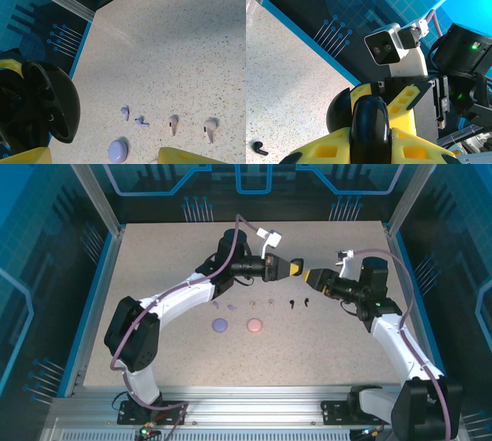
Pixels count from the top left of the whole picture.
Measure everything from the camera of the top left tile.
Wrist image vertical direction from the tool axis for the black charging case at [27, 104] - up
